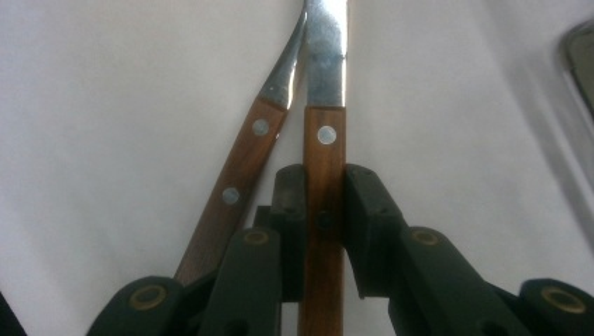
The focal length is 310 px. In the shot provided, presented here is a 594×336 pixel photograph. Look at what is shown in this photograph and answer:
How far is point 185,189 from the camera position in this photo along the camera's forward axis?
0.120 meters

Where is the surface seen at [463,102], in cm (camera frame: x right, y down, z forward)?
(6.8, -2.7, 12.4)

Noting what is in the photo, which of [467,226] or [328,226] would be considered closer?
[328,226]

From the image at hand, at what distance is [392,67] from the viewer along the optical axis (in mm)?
122

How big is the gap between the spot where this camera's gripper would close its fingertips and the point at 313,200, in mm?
27

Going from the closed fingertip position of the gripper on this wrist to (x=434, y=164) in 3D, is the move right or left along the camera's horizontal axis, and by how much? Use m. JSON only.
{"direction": "right", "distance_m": 0.048}

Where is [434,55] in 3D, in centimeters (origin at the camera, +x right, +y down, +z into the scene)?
(5.6, -4.6, 12.3)

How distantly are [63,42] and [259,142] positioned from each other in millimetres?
86

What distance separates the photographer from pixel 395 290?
0.069 metres

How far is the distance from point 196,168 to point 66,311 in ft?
0.251

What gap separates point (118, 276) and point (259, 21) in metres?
0.115

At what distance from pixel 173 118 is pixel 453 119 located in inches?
4.42

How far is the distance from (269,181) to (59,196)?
3.23 inches

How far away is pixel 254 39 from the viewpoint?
11.9 cm

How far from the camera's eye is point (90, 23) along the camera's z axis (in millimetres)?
116

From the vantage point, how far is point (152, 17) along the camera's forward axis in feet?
0.385

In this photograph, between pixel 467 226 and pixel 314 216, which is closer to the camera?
pixel 314 216

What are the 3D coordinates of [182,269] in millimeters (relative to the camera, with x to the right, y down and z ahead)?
(-38, 34, 102)

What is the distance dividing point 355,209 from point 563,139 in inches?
4.33

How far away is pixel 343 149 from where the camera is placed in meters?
0.083

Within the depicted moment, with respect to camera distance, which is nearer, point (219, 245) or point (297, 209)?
point (297, 209)

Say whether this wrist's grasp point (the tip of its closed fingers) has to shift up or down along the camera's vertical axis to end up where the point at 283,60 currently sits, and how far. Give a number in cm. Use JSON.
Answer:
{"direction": "up", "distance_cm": 4.7}

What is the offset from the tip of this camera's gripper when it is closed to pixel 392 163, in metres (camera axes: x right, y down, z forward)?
(0.030, -0.009, 0.011)

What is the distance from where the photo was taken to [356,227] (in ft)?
0.249

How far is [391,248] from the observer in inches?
2.75
